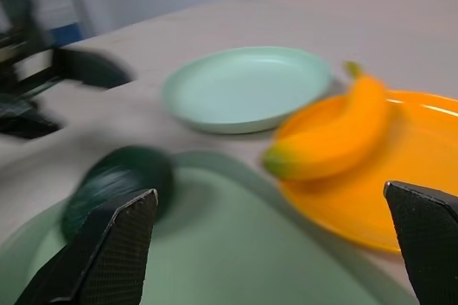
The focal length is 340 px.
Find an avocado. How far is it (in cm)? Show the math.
Pixel: (133, 168)
Edge pixels: (68, 200), (174, 176)
Size in the image = sqrt((174 - 68)^2 + (200 - 176)^2) = 109 px
Physical size ≈ 7.0 cm
Distance = focal length * physical size / size in the image = 340 * 7.0 / 109 = 21.8 cm
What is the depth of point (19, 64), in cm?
22.8
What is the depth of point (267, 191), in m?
0.258
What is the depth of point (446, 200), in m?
0.078
